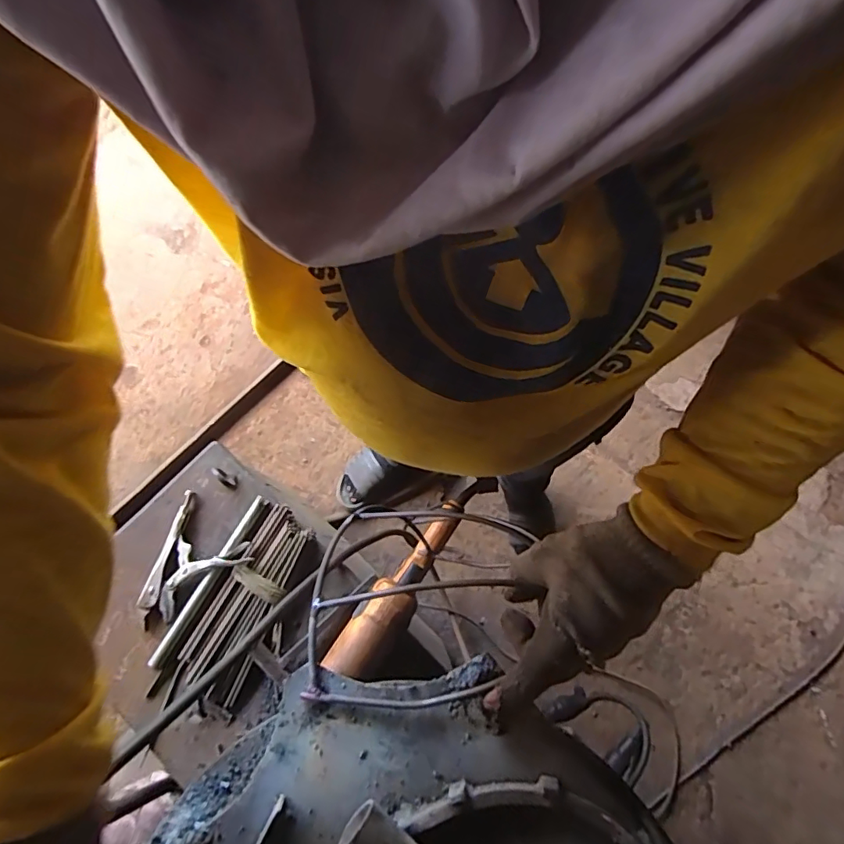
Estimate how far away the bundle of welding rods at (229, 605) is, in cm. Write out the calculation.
Opposite edges: (267, 499), (164, 707)
Physical span ≈ 30.9 cm
Apparent span = sqrt((267 - 164)^2 + (707 - 499)^2) = 232 px
Focal length ≈ 530 px
Depth = focal length * physical span / apparent span = 530 * 30.9 / 232 = 70.6 cm
